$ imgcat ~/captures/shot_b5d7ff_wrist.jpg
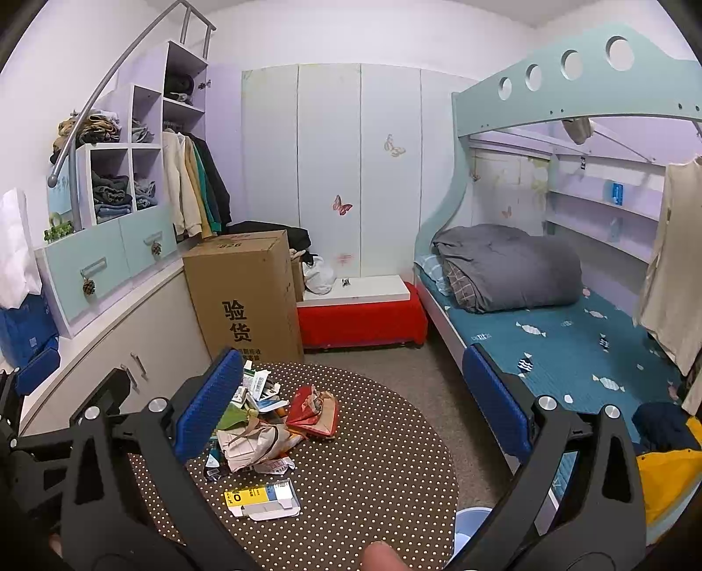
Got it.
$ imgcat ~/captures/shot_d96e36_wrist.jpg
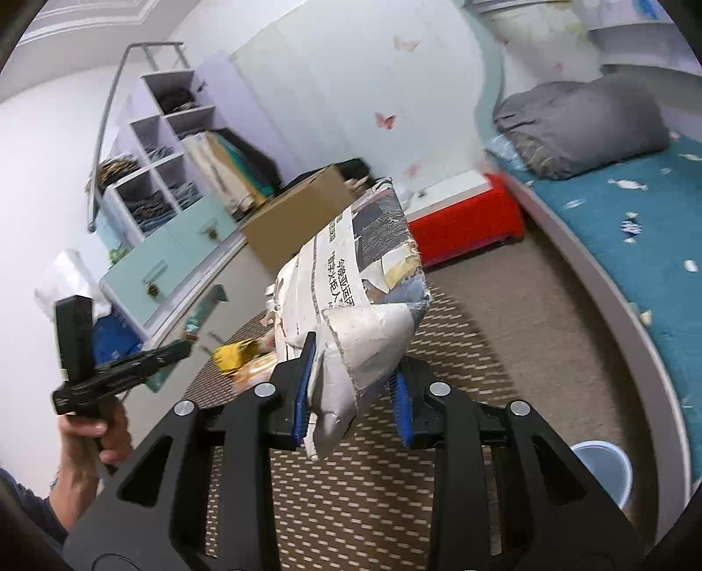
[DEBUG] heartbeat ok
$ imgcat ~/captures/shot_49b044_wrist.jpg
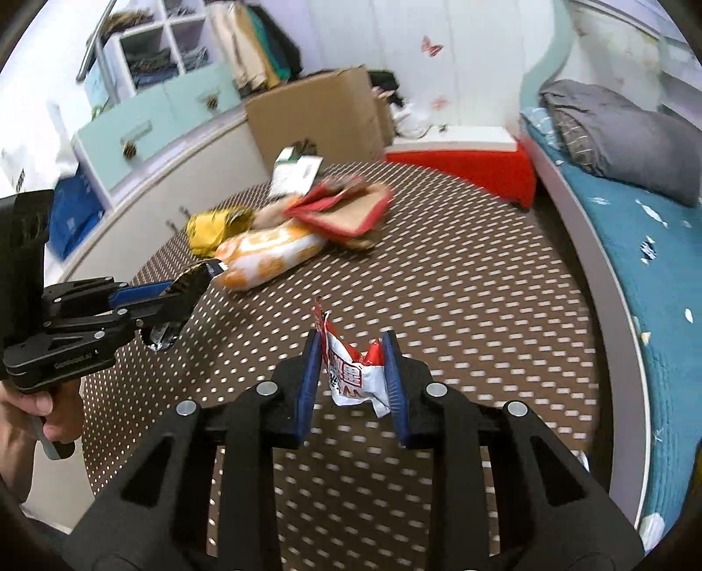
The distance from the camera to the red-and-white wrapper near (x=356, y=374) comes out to 11.3 cm.
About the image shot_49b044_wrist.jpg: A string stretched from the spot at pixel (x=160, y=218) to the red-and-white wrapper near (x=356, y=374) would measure 83.2 cm.
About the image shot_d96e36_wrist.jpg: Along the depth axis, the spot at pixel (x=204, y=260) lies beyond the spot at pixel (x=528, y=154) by 22.9 cm.
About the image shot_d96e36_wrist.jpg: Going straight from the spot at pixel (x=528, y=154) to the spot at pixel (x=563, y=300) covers 63.4 cm.
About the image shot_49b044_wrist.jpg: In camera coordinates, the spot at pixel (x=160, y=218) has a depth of 66.4 cm.
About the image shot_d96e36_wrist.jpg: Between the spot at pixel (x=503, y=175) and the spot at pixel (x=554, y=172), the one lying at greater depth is the spot at pixel (x=503, y=175).
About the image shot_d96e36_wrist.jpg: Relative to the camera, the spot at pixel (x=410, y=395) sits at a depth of 7.8 cm.
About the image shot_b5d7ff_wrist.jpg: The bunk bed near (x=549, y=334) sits 102.5 cm from the camera.
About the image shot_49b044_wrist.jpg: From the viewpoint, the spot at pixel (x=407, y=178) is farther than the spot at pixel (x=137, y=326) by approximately 20.7 cm.
